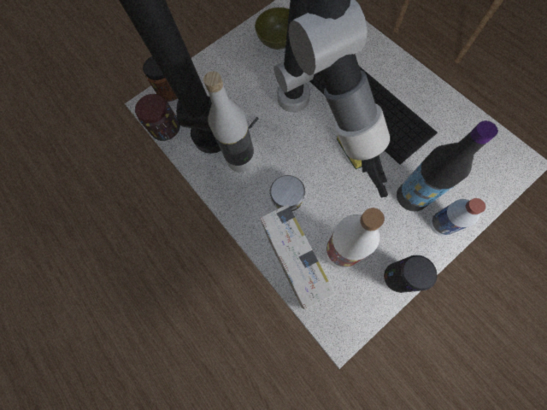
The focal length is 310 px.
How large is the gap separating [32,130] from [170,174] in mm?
862

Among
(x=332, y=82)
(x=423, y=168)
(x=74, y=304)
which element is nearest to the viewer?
(x=332, y=82)

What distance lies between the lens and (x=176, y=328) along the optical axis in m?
1.348

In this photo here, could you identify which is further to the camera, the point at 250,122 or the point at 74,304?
the point at 74,304

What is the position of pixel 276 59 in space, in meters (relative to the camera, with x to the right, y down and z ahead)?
(0.009, -0.421, 0.892)

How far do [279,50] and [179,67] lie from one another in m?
0.453

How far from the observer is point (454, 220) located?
2.035 ft

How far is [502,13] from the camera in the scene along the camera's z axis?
1758 millimetres

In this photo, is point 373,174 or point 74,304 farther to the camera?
point 74,304

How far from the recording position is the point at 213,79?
515 millimetres

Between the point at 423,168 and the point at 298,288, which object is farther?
the point at 423,168

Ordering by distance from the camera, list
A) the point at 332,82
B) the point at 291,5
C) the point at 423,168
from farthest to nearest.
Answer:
the point at 423,168 > the point at 291,5 > the point at 332,82

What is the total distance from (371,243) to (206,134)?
1.562 feet

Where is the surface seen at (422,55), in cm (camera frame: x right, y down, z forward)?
(82.5, -82.9, 170.5)

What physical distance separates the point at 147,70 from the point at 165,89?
0.194ft

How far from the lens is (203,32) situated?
185.3cm

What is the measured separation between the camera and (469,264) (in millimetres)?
1354

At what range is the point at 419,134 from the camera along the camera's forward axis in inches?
30.40

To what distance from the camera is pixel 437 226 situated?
2.257 feet

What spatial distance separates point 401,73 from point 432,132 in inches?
8.01

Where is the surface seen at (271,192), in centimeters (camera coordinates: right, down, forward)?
(-0.5, -2.9, 73.0)

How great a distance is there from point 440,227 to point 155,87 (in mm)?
776

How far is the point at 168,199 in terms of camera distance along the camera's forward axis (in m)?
1.536
